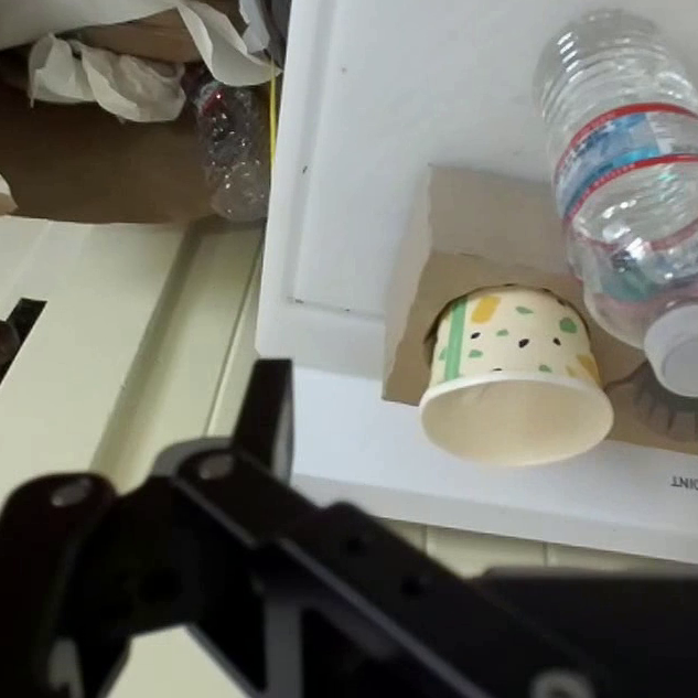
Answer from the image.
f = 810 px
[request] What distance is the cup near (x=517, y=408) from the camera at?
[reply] 41.3 cm
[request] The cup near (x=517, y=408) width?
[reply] 7.3 cm
